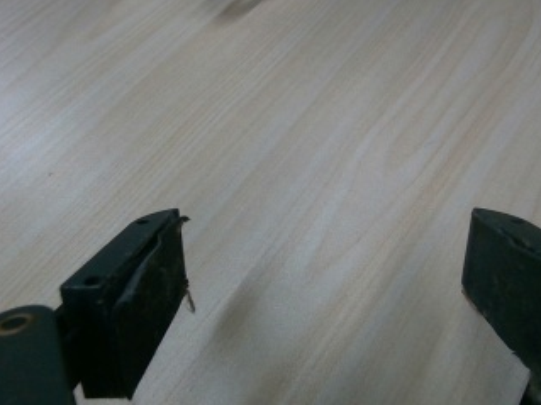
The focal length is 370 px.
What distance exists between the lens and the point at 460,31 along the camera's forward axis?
6.39 inches

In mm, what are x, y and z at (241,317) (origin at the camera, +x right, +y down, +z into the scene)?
(-9, 36, 117)

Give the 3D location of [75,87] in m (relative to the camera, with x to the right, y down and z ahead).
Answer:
(-0.095, -0.057, 0.186)

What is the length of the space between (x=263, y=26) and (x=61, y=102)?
10.5 cm

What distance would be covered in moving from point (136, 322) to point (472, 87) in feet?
0.489

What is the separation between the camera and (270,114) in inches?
6.16

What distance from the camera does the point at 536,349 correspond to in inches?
2.59

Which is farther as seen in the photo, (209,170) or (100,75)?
(100,75)

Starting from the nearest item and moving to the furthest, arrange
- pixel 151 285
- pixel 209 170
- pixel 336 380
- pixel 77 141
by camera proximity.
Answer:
pixel 151 285 → pixel 336 380 → pixel 209 170 → pixel 77 141

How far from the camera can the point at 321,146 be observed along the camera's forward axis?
14.4 centimetres

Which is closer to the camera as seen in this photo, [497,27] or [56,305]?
[56,305]

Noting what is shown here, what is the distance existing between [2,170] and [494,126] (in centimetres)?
20.5

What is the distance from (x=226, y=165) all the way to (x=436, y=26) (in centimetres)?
11.8

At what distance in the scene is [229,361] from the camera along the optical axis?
0.365 ft

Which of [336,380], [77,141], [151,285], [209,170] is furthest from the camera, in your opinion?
[77,141]

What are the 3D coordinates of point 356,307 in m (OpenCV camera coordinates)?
(0.027, 0.032, 0.112)

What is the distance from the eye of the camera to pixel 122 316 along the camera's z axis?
67 millimetres

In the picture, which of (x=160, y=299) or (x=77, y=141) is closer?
(x=160, y=299)

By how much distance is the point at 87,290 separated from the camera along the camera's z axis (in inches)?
2.50

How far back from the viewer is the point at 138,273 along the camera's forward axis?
2.93 inches

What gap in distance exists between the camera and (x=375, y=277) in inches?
4.55

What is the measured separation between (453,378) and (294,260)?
0.058 m
